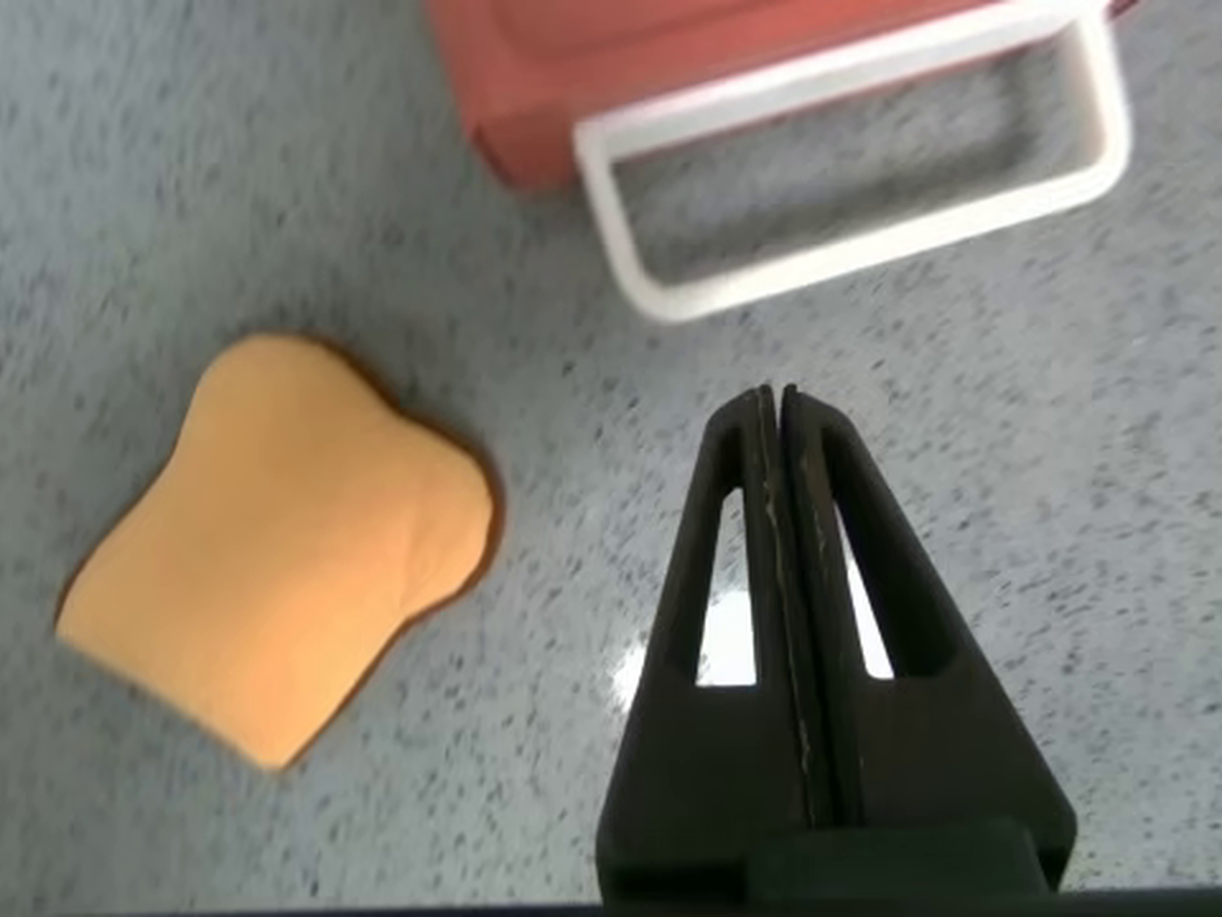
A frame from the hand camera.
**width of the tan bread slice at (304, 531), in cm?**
roughly 8.0 cm

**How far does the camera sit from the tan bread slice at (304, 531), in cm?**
roughly 23.5 cm

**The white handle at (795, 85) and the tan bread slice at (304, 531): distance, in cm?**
roughly 18.2 cm

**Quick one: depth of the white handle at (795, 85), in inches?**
roughly 8.2 in

